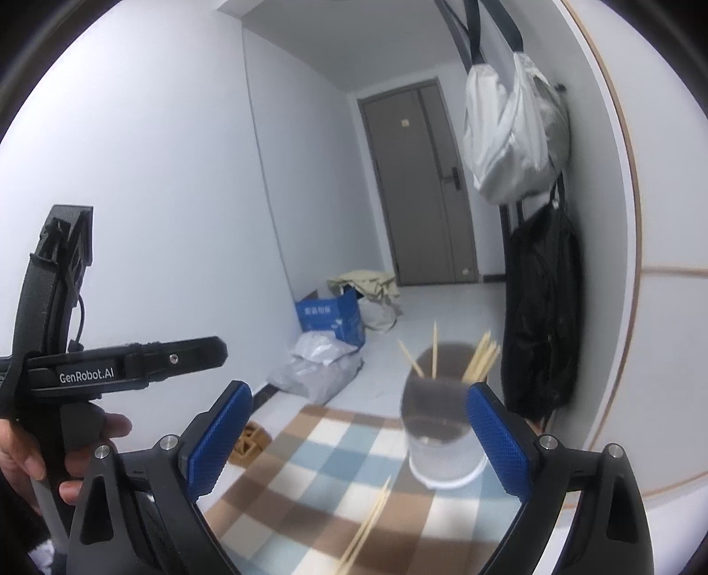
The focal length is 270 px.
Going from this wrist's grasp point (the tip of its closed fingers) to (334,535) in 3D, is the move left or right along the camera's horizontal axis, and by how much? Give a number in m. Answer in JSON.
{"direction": "left", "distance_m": 0.032}

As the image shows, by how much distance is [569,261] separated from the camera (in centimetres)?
37.3

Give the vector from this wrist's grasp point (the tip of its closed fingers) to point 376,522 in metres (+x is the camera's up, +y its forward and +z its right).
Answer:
(-0.245, 0.143, 0.022)

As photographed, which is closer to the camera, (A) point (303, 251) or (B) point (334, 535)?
(B) point (334, 535)

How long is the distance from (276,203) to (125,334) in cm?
107.8

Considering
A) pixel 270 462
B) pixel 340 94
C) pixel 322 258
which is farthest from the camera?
pixel 340 94

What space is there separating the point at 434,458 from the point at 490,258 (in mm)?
2390

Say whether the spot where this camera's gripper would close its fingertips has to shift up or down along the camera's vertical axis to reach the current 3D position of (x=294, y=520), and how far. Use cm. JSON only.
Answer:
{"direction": "down", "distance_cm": 26.4}

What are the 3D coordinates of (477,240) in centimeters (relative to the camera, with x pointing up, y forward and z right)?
(60.5, 229.0, 109.4)

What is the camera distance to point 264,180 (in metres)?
1.356

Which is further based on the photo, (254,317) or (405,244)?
(405,244)

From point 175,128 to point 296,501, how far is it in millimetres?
1404

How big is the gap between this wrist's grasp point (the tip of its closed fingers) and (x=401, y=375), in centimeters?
125.2

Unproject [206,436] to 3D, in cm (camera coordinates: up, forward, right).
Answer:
(-4.5, 7.5, -5.2)

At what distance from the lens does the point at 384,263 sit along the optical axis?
274.1 centimetres

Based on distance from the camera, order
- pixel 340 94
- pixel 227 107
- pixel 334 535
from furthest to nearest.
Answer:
pixel 340 94, pixel 227 107, pixel 334 535

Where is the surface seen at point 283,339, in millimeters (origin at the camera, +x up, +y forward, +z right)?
(-182, 1469, -417)

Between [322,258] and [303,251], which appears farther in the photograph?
[322,258]

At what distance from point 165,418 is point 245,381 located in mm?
457

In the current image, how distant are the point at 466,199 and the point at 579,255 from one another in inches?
82.42

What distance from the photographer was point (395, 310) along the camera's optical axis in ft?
6.719

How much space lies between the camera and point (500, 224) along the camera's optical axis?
6.992 ft

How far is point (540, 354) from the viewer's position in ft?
1.417

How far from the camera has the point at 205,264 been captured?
41.51 inches

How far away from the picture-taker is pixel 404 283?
9.150 feet

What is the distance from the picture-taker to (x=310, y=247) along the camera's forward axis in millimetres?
1721

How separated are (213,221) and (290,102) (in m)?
1.158
